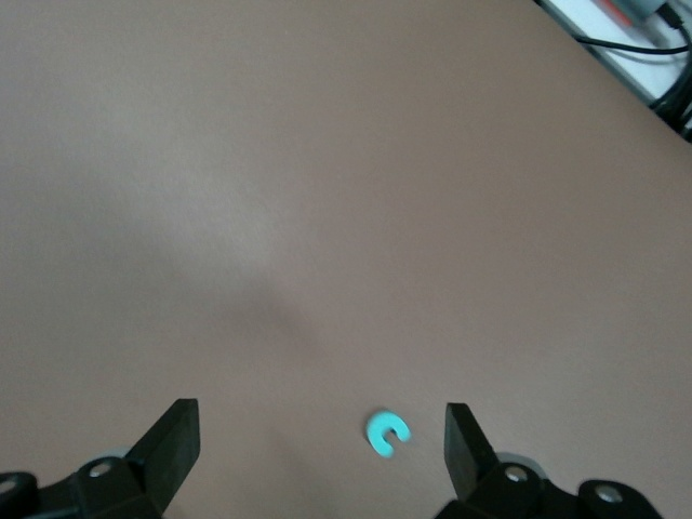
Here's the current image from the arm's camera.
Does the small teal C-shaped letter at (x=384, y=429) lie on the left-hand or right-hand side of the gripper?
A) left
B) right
B
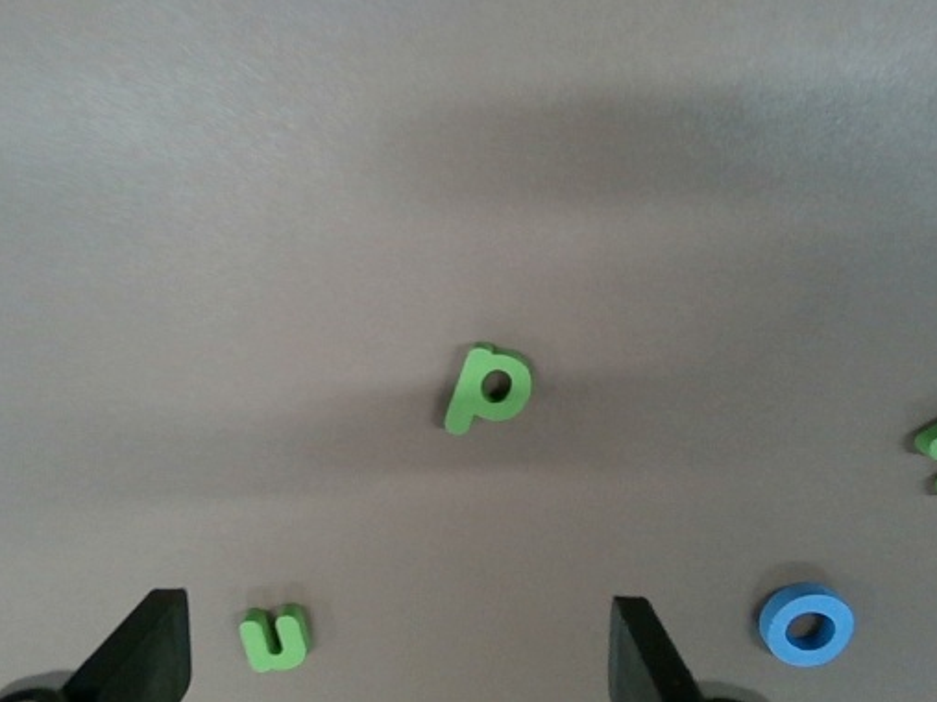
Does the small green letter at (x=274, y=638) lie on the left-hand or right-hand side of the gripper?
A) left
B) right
A
